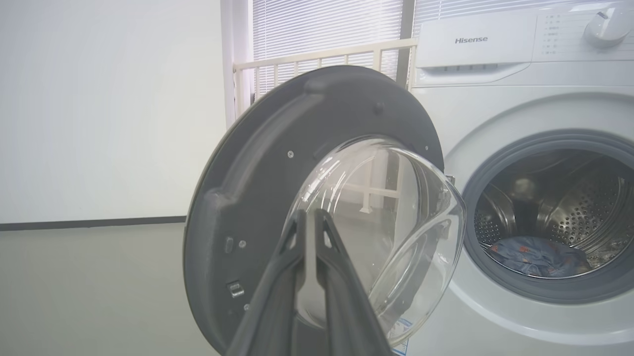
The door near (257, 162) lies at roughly 0.2 m from the camera.
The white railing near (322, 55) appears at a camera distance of 1.4 m.
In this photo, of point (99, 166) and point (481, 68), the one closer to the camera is point (481, 68).
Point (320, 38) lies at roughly 1.5 m from the camera.
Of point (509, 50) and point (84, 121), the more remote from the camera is point (84, 121).
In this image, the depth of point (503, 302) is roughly 0.5 m.
